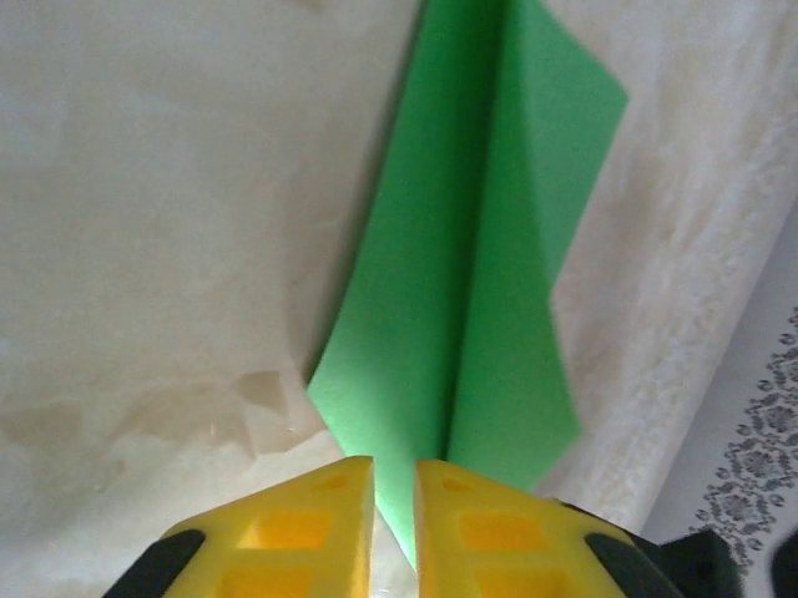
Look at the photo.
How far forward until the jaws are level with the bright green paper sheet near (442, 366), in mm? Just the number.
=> 49
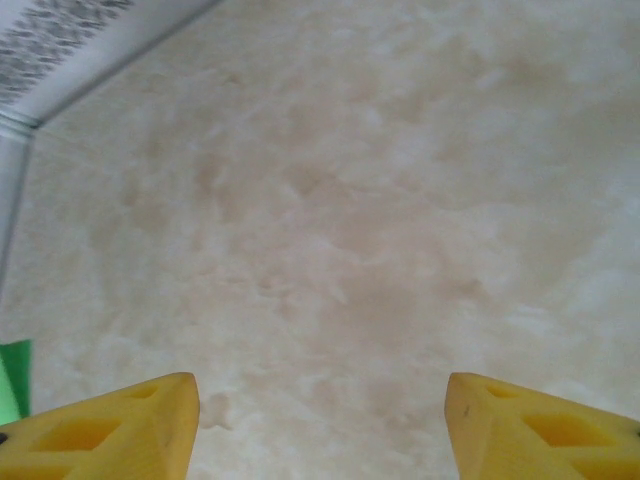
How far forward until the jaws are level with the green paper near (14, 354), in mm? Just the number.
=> 142
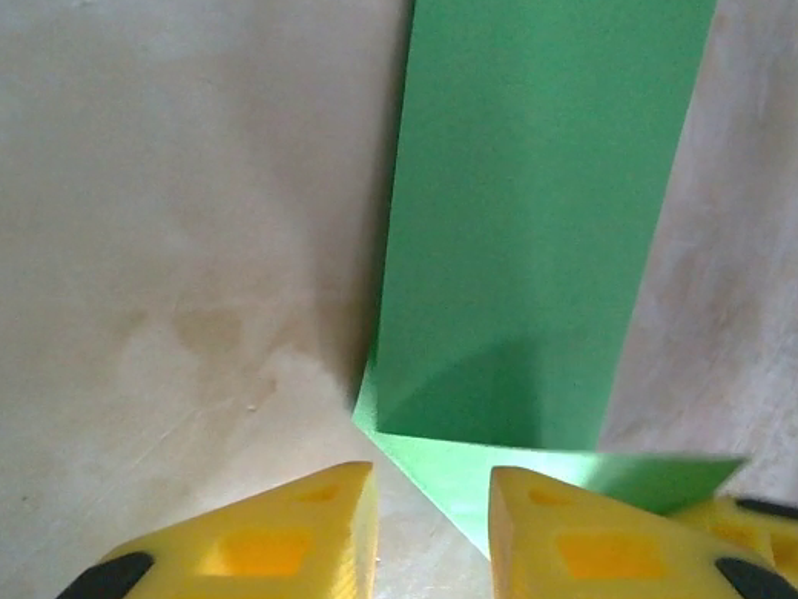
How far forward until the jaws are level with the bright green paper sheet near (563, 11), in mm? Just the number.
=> 57
